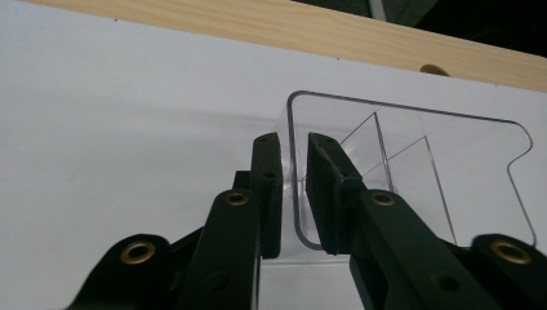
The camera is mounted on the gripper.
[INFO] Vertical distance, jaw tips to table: 0.091 m
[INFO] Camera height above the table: 0.188 m
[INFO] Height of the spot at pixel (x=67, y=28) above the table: 0.000 m
